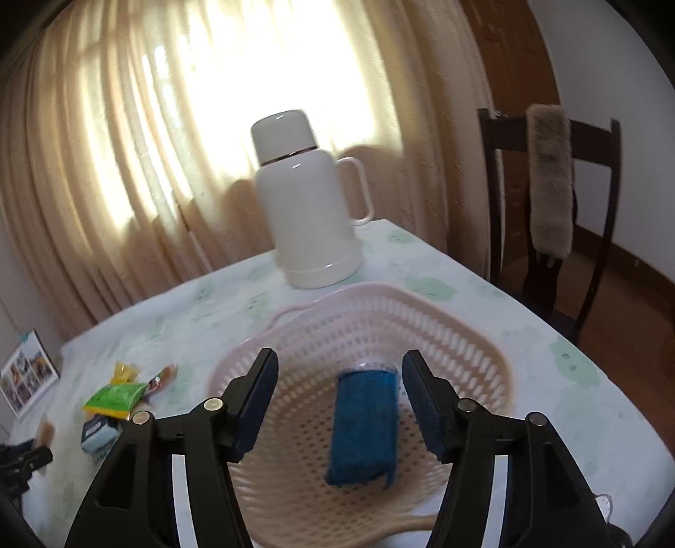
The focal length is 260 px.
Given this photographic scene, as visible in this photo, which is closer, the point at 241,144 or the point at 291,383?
the point at 291,383

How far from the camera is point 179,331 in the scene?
1.189 ft

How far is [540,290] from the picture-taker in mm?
576

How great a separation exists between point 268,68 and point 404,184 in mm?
665

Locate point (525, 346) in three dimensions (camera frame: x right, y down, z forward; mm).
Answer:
(172, 56, 188)

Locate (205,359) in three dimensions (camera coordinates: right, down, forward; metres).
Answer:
(-0.170, 0.094, 0.291)

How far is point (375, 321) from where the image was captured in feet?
0.694

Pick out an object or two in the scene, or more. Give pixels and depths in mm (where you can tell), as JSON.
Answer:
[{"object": "tall white thermos jug", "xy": [312, 202], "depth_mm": 315}, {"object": "basket", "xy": [380, 295], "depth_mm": 205}, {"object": "dark wooden chair", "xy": [596, 145]}, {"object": "blue packet", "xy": [365, 426], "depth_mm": 151}]

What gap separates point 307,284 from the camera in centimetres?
36.6

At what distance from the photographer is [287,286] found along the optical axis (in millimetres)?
394

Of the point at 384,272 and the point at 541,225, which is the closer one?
the point at 384,272

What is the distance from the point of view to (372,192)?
96.7 centimetres

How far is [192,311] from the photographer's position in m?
0.404

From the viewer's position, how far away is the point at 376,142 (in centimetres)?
85.8

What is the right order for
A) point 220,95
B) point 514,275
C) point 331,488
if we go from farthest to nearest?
point 514,275 > point 220,95 > point 331,488

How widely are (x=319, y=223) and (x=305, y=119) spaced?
142mm

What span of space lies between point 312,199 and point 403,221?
79.1 centimetres

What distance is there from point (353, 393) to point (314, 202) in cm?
23.3
